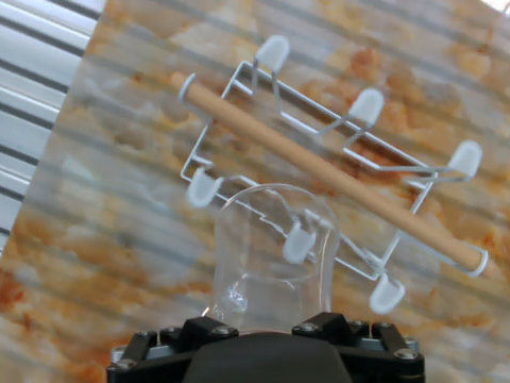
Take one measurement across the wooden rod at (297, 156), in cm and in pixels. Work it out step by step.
True span ~ 22.6 cm
Edge pixels: (186, 89), (478, 265)
Apparent span = sqrt((478 - 186)**2 + (265 - 89)**2) = 341 px
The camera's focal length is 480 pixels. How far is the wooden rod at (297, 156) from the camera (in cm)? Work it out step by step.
Distance from the camera = focal length * true span / apparent span = 480 * 22.6 / 341 = 31.8 cm
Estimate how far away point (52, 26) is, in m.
0.494
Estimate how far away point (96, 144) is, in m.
0.501
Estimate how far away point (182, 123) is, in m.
0.502
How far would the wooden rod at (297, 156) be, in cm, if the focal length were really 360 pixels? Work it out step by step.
Distance from the camera = focal length * true span / apparent span = 360 * 22.6 / 341 = 23.9 cm
